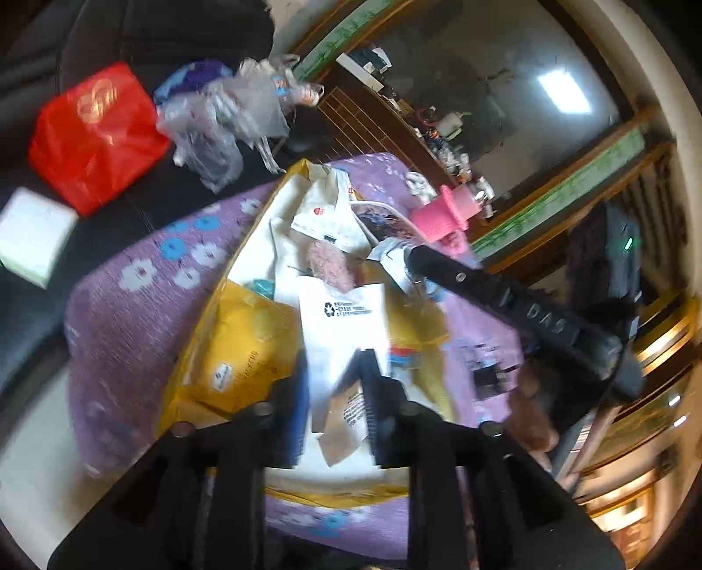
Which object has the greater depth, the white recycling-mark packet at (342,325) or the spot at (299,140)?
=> the spot at (299,140)
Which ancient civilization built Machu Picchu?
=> The Inca
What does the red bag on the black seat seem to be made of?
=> It seems to be made of thin, shiny plastic.
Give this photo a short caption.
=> Gripper over a container of packets
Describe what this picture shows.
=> A black gripper reaches over a yellow-edged container full of assorted packets on a purple floral cloth, with bags on a black seat nearby and a large window or mirror behind.
